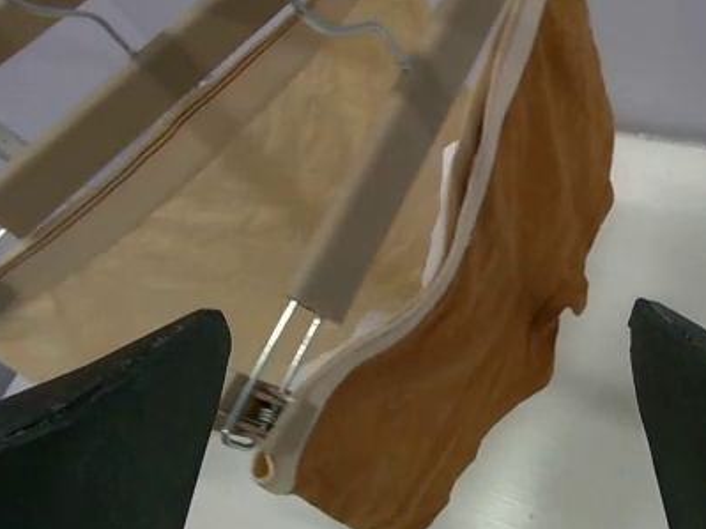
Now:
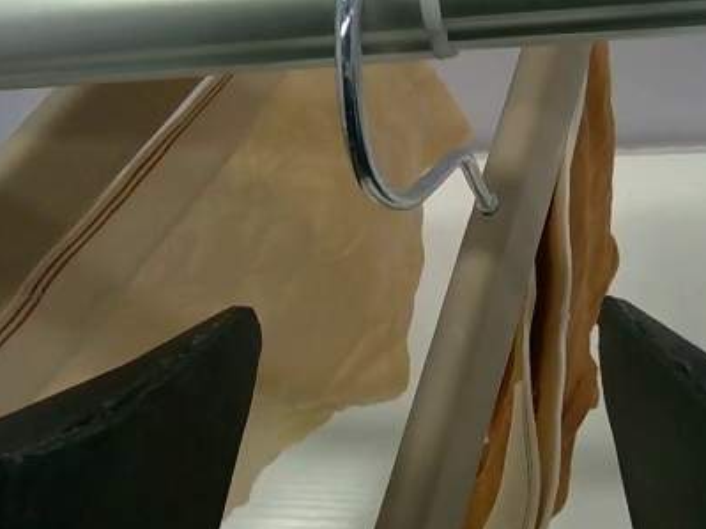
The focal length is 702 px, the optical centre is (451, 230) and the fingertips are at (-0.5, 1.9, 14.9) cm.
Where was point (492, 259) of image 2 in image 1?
[406, 98]
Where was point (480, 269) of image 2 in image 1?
[394, 103]
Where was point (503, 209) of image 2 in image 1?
[415, 72]
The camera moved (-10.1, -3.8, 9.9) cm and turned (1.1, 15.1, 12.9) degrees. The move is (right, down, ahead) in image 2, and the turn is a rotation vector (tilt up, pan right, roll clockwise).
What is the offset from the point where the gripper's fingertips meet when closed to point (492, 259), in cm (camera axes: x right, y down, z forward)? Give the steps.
In image 1: (406, 98)
Lens distortion: small
Without the rotation = (406, 98) rotated by (-1.1, -15.1, -12.9) degrees = (185, 140)
Shift in x = 185 - 492 = -307 px
Pixels from centre = 185 - 451 = -266 px
Depth = (focal length · move right - pixels from centre · move ahead) / shift = (702 · (-10.1) - (-266) · 9.9) / (-307) = (-7090.2 - (-2633.4)) / (-307) = -4456.8 / (-307) = 14.5 cm
Right of the camera = (x - centre x) · depth / focal length = (492 - 451) · 14.5 / 702 = 0.8 cm
Down from the camera = (y - centre y) · depth / focal length = (259 - 230) · 14.5 / 702 = 0.6 cm
From the fingertips = (right, down, depth) - fingertips = (0.8, 0.6, 14.5) - (-0.5, 1.9, 14.9) = (1.3, -1.3, -0.4) cm
Between the fingers? maybe
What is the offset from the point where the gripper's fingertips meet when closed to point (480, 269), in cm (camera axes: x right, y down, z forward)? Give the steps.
In image 1: (394, 103)
Lens distortion: small
Without the rotation = (394, 103) rotated by (-1.1, -15.1, -12.9) degrees = (173, 148)
Shift in x = 173 - 480 = -307 px
Pixels from centre = 173 - 451 = -278 px
Depth = (focal length · move right - pixels from centre · move ahead) / shift = (702 · (-10.1) - (-278) · 9.9) / (-307) = (-7090.2 - (-2752.2)) / (-307) = -4338 / (-307) = 14.1 cm
Right of the camera = (x - centre x) · depth / focal length = (480 - 451) · 14.1 / 702 = 0.6 cm
Down from the camera = (y - centre y) · depth / focal length = (269 - 230) · 14.1 / 702 = 0.8 cm
From the fingertips = (right, down, depth) - fingertips = (0.6, 0.8, 14.1) - (-0.5, 1.9, 14.9) = (1.1, -1.1, -0.8) cm
Between the fingers? maybe
